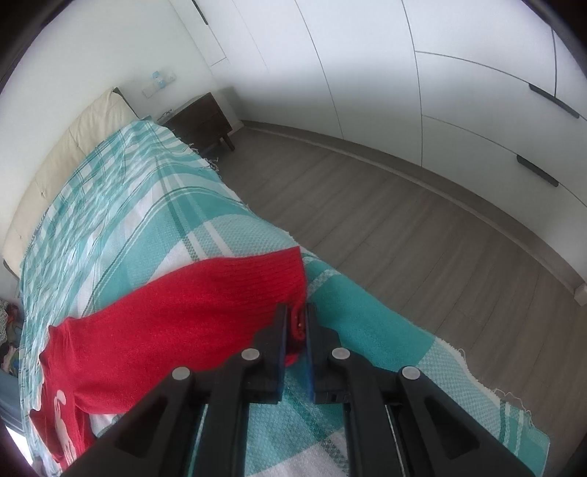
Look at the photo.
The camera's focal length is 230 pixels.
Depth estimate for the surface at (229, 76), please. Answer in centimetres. 113.6
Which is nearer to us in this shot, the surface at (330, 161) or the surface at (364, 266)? surface at (364, 266)
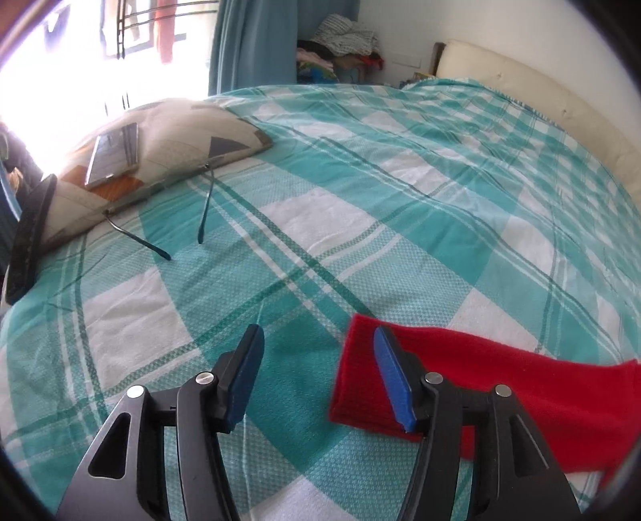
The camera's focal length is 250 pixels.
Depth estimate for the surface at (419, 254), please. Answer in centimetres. 18.4
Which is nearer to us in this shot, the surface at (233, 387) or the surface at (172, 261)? surface at (233, 387)
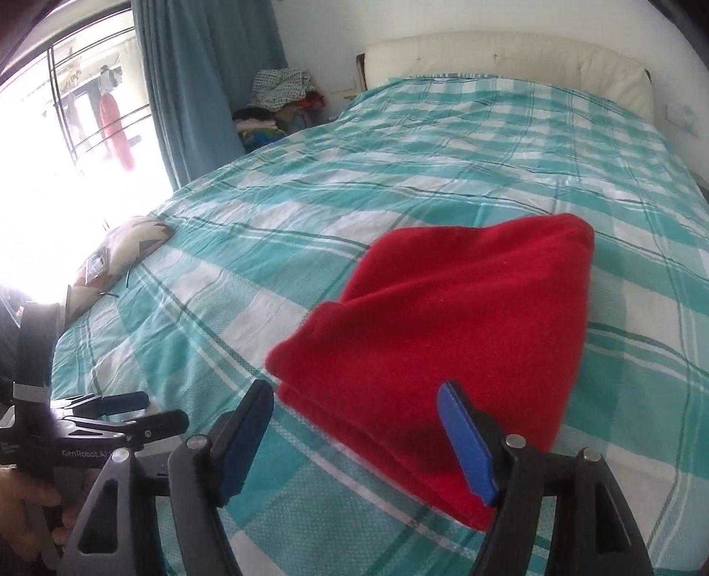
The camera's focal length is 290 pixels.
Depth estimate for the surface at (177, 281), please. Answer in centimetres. 37.8
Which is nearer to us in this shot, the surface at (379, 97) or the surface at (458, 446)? surface at (458, 446)
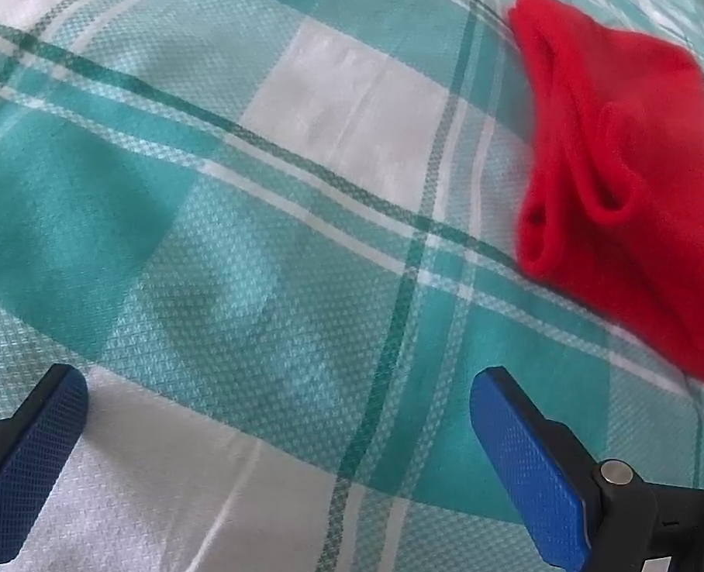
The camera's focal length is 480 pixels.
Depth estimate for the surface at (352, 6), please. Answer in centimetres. 20.3
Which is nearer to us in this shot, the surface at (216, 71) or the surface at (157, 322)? surface at (157, 322)
